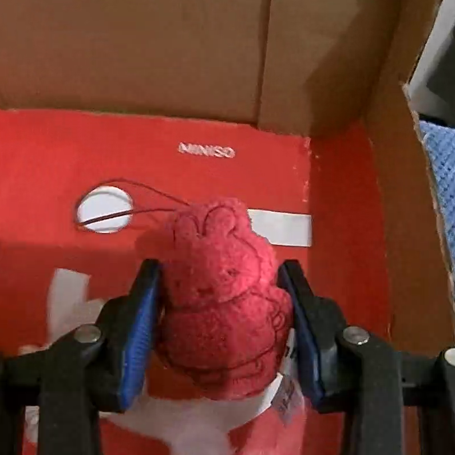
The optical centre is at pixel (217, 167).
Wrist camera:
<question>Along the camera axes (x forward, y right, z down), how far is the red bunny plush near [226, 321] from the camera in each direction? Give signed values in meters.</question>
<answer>0.091, 0.002, 0.039</answer>
